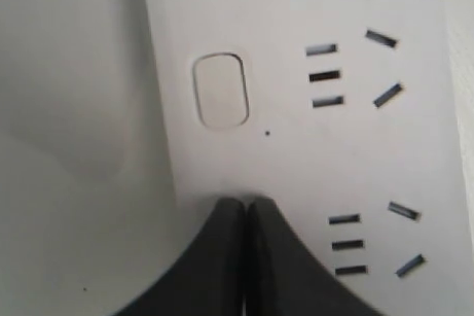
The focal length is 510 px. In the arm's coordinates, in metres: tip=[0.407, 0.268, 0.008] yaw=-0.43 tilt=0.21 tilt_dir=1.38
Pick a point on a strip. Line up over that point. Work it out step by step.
Strip: pixel (324, 143)
Spot straight below the gripper: (248, 229)
Offset right in the picture ≈ 0.017 m
Offset up in the picture ≈ 0.028 m
Picture right, in the arm's axes = (cos(yaw), sin(yaw)) = (cos(-0.43), sin(-0.43)) = (0.909, -0.417)
Picture up, in the arm's axes = (-sin(yaw), cos(yaw)) = (0.417, 0.909)
Move = offset right × picture right + offset up × picture up = 0.017 × (0.909, -0.417) + 0.028 × (0.417, 0.909) = (0.027, 0.018) m
Target = tip + move = (0.407, 0.268) + (0.027, 0.018) = (0.434, 0.286) m
Distance to move = √(0.027² + 0.018²) = 0.032 m
Already lined up (within 0.02 m)? 0.032 ≥ 0.02, so no
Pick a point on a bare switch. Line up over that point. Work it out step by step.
Bare switch: pixel (221, 91)
Spot straight below the gripper: (248, 229)
Offset right in the picture ≈ -0.007 m
Offset up in the picture ≈ 0.040 m
Picture right, in the arm's axes = (cos(yaw), sin(yaw)) = (cos(-0.43), sin(-0.43)) = (0.909, -0.417)
Picture up, in the arm's axes = (-sin(yaw), cos(yaw)) = (0.417, 0.909)
Move = offset right × picture right + offset up × picture up = -0.007 × (0.909, -0.417) + 0.040 × (0.417, 0.909) = (0.010, 0.039) m
Target = tip + move = (0.407, 0.268) + (0.010, 0.039) = (0.417, 0.307) m
Distance to move = √(0.010² + 0.039²) = 0.040 m
Already lined up (within 0.02 m)? 0.040 ≥ 0.02, so no
